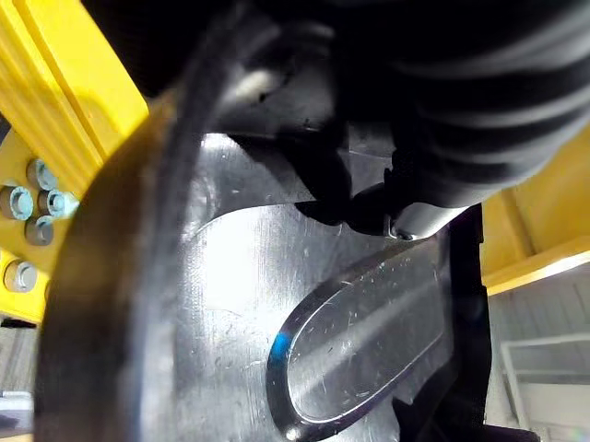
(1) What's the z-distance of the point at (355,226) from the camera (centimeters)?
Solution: 10.8 cm
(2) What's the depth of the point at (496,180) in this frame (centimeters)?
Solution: 7.3 cm
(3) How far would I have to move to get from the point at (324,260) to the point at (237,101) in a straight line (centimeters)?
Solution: 6.7 cm
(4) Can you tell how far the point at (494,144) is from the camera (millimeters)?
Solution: 63 mm
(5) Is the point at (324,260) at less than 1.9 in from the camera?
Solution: no
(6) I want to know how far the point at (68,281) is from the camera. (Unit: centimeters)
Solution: 5.1 cm
